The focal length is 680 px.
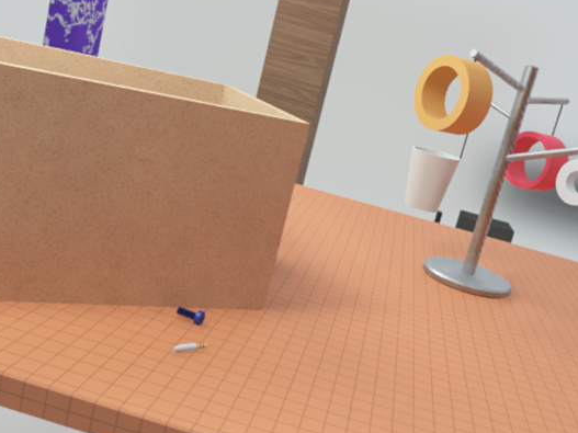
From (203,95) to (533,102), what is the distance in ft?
1.67

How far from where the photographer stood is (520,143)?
1105 millimetres

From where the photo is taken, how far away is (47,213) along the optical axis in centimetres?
65.0

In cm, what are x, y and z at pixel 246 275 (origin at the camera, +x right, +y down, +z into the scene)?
(-4.7, 6.5, 76.1)

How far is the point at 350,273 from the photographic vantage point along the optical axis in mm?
994

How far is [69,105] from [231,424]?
0.32 m

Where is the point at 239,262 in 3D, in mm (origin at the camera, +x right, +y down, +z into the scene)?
(-54, 50, 752)

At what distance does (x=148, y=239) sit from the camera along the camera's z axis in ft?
2.29

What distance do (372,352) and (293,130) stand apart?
0.26 metres

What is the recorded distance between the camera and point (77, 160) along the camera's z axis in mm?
645

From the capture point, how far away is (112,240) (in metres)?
0.68

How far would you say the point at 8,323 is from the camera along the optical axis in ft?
2.04

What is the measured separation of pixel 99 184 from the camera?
66.1 cm

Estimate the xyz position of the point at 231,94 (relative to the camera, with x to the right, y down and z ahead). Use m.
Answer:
(-0.076, -0.163, 0.917)

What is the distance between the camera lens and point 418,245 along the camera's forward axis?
125.7 centimetres
